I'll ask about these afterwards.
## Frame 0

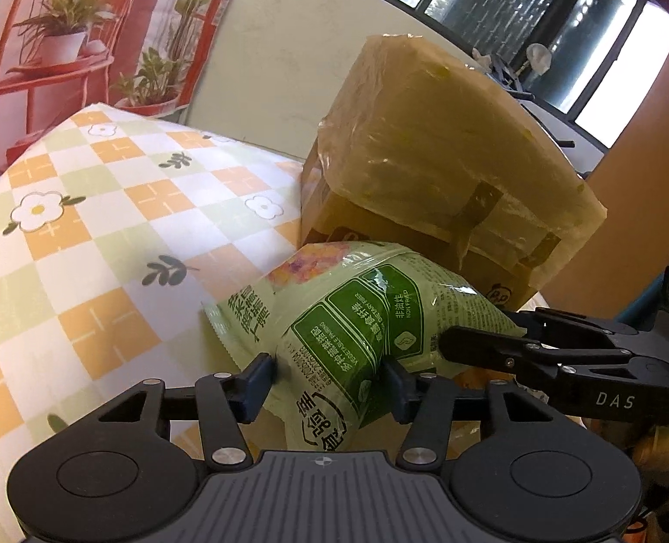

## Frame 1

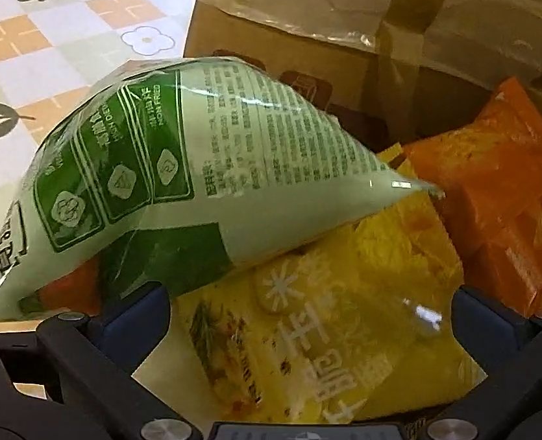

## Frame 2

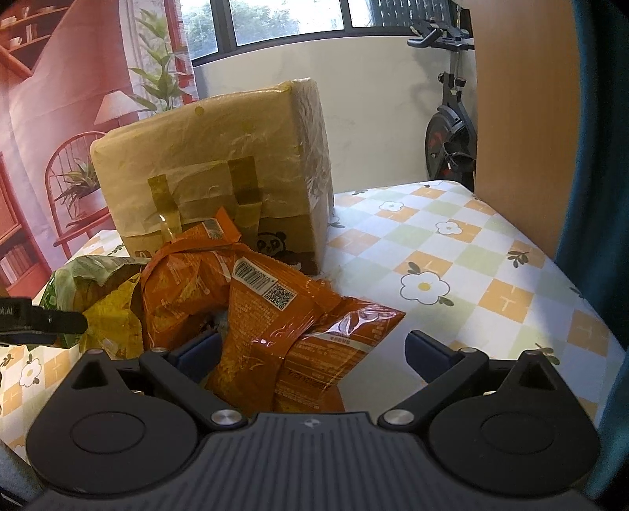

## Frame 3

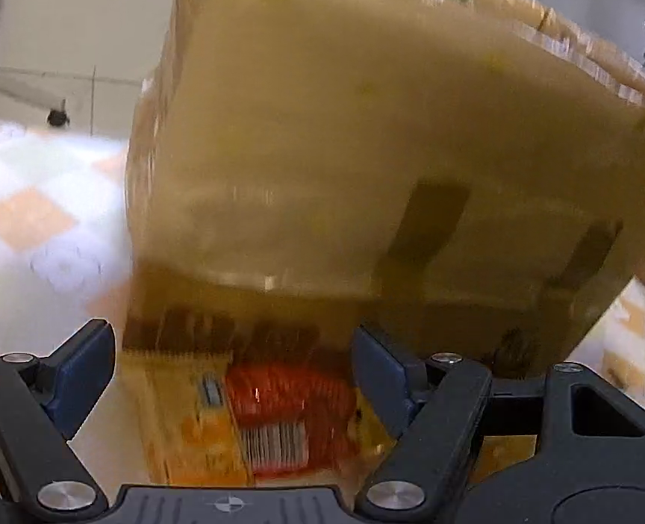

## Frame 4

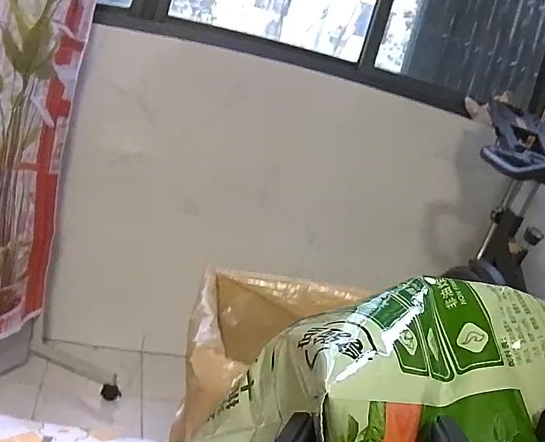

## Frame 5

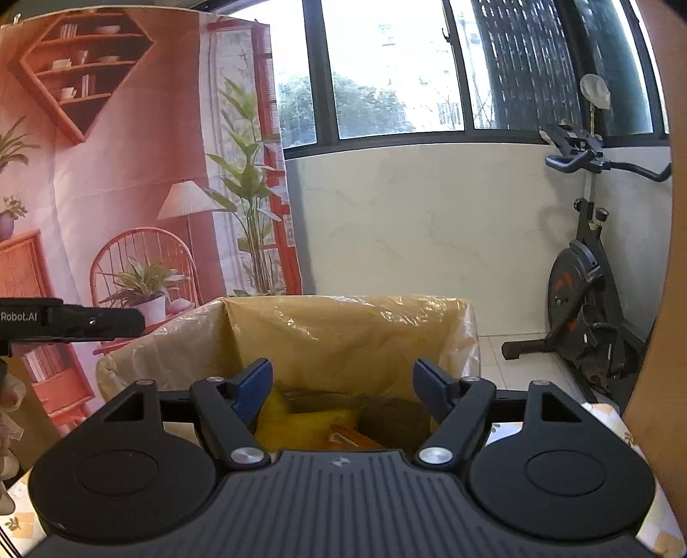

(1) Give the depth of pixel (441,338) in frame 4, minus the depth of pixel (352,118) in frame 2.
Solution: -140.0 centimetres
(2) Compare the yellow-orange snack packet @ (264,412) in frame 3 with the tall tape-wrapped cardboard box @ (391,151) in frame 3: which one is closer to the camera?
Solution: the tall tape-wrapped cardboard box
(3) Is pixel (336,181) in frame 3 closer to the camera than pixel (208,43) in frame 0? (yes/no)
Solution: yes
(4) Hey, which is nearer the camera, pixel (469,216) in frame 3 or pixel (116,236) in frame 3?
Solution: pixel (469,216) in frame 3
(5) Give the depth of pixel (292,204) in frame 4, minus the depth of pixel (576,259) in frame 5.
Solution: 73.9 centimetres
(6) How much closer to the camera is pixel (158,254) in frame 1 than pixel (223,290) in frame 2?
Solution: 6.8 centimetres
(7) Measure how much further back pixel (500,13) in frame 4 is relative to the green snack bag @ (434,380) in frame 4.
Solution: 175.7 centimetres
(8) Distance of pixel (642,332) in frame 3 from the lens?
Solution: 50.2 centimetres
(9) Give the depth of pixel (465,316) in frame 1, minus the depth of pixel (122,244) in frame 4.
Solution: -154.5 centimetres
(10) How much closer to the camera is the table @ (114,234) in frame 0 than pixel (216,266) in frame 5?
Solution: 94.5 centimetres
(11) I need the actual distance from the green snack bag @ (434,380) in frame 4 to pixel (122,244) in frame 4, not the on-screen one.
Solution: 162.3 centimetres
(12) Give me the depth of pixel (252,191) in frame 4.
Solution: 172.3 centimetres
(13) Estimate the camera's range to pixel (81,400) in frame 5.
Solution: 76.2 centimetres
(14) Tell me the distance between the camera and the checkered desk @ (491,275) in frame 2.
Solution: 30.4 centimetres
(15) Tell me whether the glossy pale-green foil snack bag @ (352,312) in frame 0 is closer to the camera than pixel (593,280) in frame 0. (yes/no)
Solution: yes
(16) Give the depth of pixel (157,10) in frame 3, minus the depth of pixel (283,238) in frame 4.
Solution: -33.5 centimetres
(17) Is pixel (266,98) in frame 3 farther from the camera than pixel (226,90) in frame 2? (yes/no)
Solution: no
